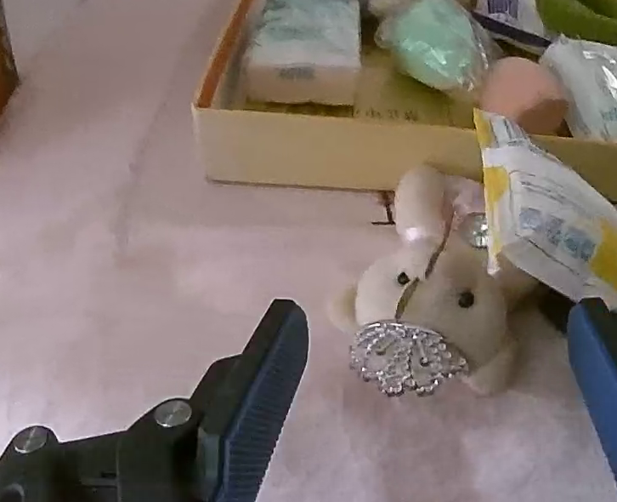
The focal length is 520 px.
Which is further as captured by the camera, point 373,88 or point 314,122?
point 373,88

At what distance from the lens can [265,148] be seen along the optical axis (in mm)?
194

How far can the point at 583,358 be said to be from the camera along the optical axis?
10.0cm

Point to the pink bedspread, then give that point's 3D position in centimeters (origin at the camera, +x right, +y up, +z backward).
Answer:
(125, 259), at (-6.9, -0.5, -18.6)

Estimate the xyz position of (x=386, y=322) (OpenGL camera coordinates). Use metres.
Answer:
(0.021, -0.020, -0.143)

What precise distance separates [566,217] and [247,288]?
0.11 meters

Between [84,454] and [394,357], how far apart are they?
0.08 metres

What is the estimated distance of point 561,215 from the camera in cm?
14.2

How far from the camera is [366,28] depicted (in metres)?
0.28

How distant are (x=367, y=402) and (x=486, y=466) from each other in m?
0.04

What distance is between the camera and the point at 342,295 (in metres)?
0.17

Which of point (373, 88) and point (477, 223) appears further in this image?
point (373, 88)

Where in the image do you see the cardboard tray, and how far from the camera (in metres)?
(346, 156), 0.196 metres

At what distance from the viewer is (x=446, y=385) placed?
15.8 cm

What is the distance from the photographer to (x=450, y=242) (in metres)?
0.15

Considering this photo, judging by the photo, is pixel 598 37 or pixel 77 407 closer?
pixel 77 407

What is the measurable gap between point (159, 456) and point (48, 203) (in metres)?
0.16

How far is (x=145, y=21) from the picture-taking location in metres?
0.30

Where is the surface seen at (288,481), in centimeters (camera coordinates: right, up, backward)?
(-0.9, -6.5, -13.9)
